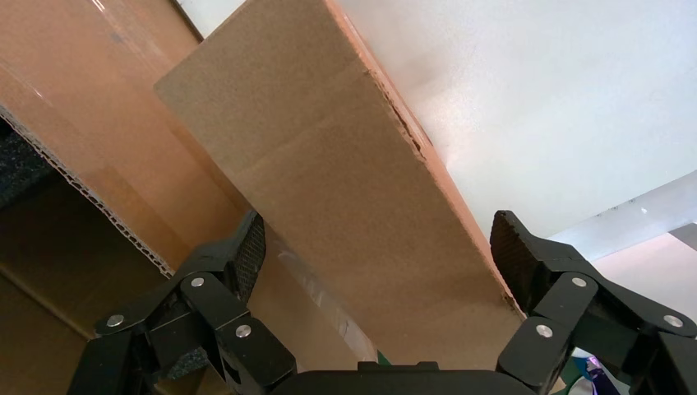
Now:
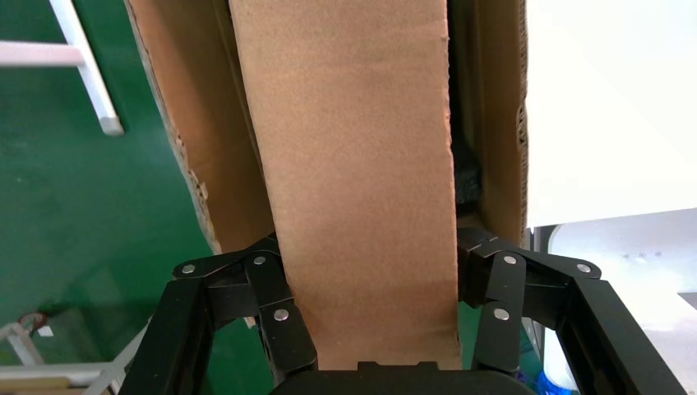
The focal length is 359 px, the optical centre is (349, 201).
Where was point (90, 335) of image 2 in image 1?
out of view
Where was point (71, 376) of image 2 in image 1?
out of view
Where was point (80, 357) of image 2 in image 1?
out of view
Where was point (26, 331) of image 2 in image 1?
out of view
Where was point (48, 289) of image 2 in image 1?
out of view
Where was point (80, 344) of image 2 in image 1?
out of view
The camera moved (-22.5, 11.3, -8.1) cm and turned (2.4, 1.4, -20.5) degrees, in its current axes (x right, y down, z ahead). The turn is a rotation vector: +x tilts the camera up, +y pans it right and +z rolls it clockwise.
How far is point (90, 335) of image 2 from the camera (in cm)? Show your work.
In image 1: out of view, so can't triangulate
Depth ≈ 180.8 cm
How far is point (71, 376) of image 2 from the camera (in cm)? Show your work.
In image 1: out of view, so can't triangulate
Depth ≈ 113.0 cm
